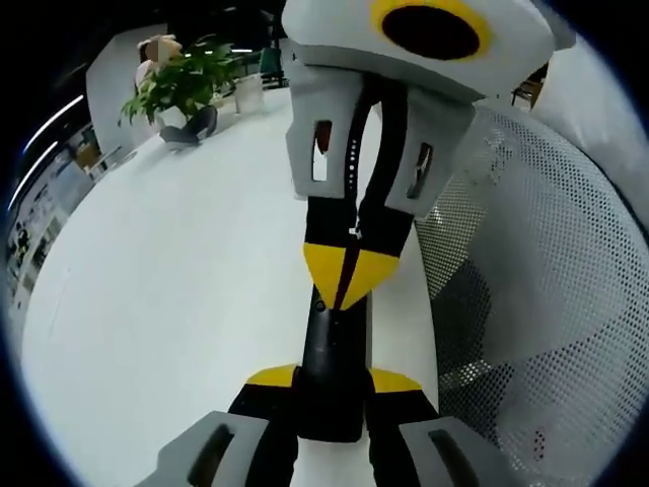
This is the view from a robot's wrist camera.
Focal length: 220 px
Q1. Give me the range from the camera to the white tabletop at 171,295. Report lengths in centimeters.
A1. 15.6 centimeters.

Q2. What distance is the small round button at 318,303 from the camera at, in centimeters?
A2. Roughly 14.7 centimeters from the viewpoint.

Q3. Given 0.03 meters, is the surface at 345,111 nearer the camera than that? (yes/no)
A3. No.

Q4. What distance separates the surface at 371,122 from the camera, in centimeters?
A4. 43.2 centimeters, roughly.

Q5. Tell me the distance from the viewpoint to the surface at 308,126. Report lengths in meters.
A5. The depth is 0.080 meters.

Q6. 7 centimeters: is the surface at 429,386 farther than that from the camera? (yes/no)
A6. Yes.

